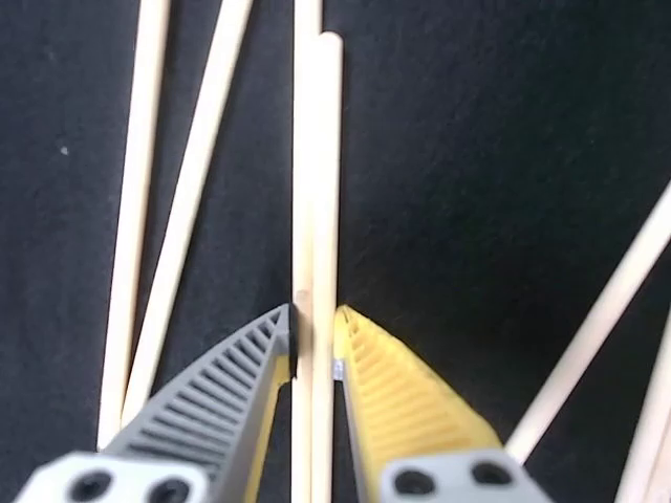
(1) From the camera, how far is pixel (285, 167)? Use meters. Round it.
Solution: Approx. 0.14 m.
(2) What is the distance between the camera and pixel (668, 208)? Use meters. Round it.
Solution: Approx. 0.13 m.
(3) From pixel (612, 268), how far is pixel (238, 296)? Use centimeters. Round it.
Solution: Approx. 11 cm.
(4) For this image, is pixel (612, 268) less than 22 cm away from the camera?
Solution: Yes.
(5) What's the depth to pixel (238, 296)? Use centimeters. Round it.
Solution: Approx. 15 cm.
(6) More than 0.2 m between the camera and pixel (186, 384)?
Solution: No.
